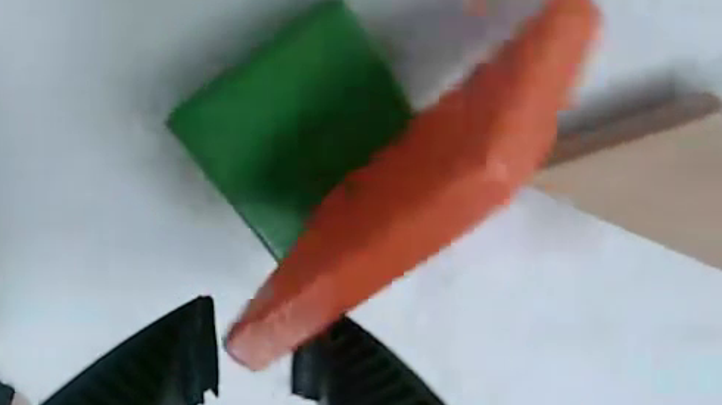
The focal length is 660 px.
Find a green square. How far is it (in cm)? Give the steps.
Position in the image: (298, 115)
Endpoints: (220, 188), (384, 60)
Size in the image = √((384 − 220)² + (188 − 60)²) = 208 px
Physical size ≈ 3.8 cm
Distance from the camera = focal length × physical size / size in the image = 660 × 3.8 / 208 = 12.1 cm
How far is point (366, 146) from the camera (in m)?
0.122
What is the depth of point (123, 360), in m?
0.111
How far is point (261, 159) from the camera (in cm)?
12.5
